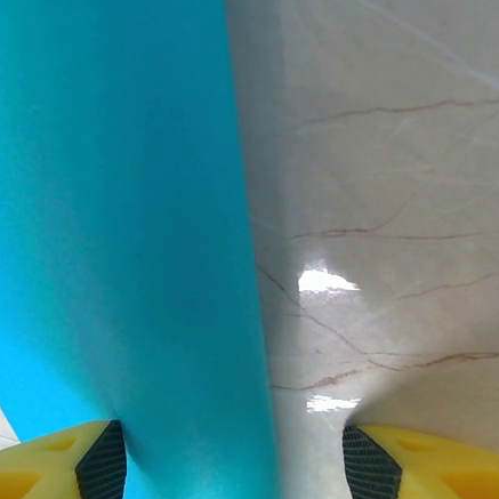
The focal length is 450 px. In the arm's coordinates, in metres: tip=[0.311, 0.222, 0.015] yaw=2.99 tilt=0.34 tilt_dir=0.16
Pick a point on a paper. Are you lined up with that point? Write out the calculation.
Paper: pixel (78, 226)
Where the gripper would land: (239, 438)
Gap right in the picture ≈ -0.029 m
Gap up in the picture ≈ 0.045 m
Picture right, in the arm's axes = (cos(yaw), sin(yaw)) = (cos(2.99), sin(2.99)) = (-0.989, 0.151)
Picture up, in the arm's axes = (-sin(yaw), cos(yaw)) = (-0.151, -0.989)
Move = gap right × picture right + gap up × picture up = -0.029 × (-0.989, 0.151) + 0.045 × (-0.151, -0.989) = (0.022, -0.049) m
Target = tip + move = (0.311, 0.222) + (0.022, -0.049) = (0.333, 0.173) m
Distance to move = √(0.022² + (-0.049)²) = 0.054 m
Lined up (within 0.02 m)? 0.054 ≥ 0.02, so no
